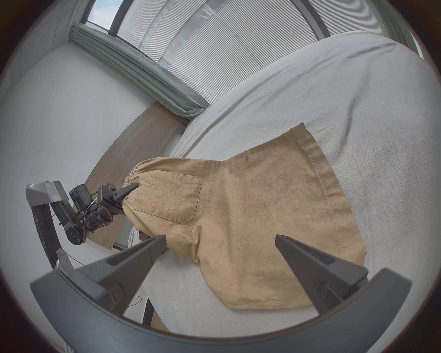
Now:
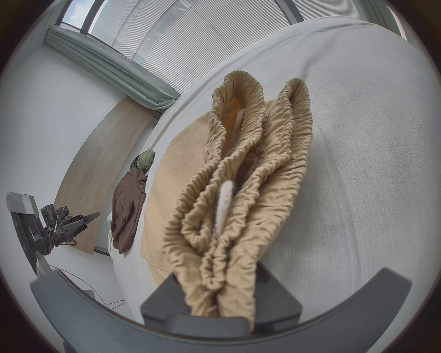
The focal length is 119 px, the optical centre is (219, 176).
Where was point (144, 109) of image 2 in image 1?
[172, 115]
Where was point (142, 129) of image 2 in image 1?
[170, 134]
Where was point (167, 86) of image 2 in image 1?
[196, 95]
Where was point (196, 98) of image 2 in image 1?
[233, 113]
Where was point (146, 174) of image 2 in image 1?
hidden
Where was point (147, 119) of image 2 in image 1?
[175, 125]
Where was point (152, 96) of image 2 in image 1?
[181, 103]
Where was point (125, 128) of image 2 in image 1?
[154, 132]
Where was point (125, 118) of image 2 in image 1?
[154, 122]
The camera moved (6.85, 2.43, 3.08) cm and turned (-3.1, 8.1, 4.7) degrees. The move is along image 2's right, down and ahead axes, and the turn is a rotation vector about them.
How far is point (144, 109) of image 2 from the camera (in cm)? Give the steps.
Match in image 1: (172, 115)
Lens distortion: too large to triangulate
Estimated depth ≈ 105.1 cm
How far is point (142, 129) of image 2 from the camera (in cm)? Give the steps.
Match in image 1: (170, 134)
Lens distortion: too large to triangulate
Estimated depth ≈ 101.1 cm
